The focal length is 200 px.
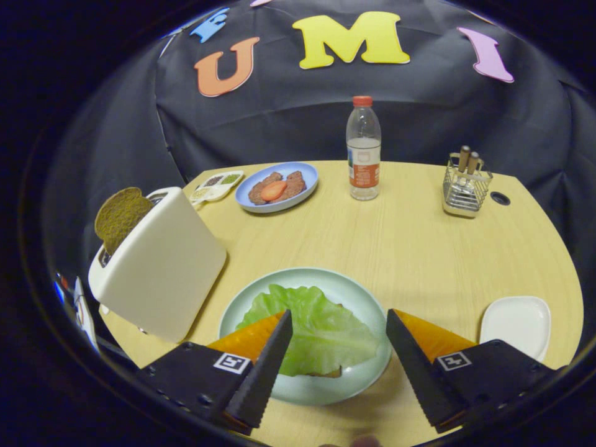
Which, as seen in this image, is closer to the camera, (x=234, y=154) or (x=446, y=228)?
(x=446, y=228)

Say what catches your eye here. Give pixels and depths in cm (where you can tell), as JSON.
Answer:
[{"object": "water bottle", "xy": [364, 149]}, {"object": "wooden table", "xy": [409, 242], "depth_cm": 28.5}, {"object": "cream toaster", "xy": [164, 267]}, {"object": "small white tray", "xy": [516, 324]}, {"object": "small condiment dish", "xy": [216, 185], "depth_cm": 58.5}, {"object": "blue plate", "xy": [303, 186], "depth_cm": 46.7}]

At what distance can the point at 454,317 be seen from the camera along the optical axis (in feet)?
0.538

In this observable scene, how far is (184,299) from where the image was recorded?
23.4 centimetres

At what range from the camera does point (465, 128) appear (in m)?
0.418

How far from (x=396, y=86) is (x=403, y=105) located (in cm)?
8.4

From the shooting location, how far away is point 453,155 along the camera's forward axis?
0.294 metres

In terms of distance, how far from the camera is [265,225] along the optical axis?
0.405 m

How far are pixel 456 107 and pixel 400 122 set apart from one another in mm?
222

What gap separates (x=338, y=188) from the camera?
1.512 feet

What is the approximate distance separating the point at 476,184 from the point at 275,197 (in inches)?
16.99

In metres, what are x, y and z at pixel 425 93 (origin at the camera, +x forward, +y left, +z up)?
(0.400, -0.367, 0.490)

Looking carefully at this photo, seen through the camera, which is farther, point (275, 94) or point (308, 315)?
point (275, 94)

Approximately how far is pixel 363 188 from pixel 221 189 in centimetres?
40.0

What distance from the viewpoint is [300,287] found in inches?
9.73

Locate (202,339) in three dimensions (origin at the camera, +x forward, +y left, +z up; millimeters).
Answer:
(225, 158, -193)

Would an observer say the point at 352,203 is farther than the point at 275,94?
No

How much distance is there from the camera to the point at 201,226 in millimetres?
283
